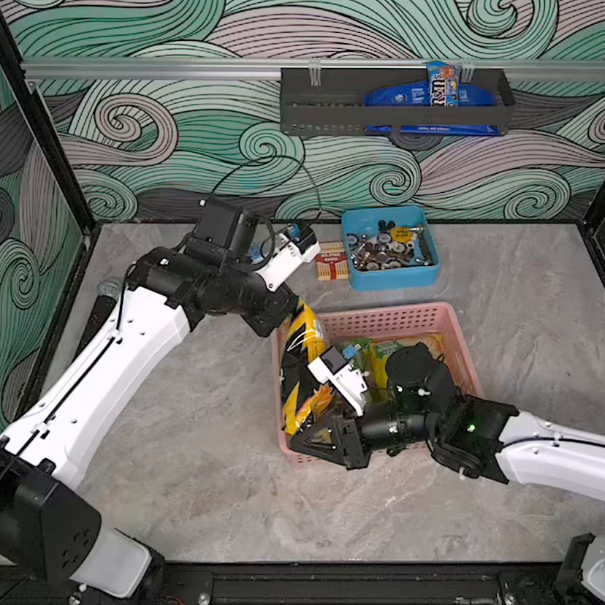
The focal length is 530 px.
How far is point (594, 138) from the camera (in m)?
1.11
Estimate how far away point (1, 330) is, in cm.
95.0
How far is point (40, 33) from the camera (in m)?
0.94
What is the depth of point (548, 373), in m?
0.99
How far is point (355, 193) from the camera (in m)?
1.22
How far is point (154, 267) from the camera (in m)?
0.54
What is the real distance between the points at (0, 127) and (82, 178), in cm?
24.5
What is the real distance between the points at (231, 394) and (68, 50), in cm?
69.1
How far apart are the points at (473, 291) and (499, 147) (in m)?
0.31
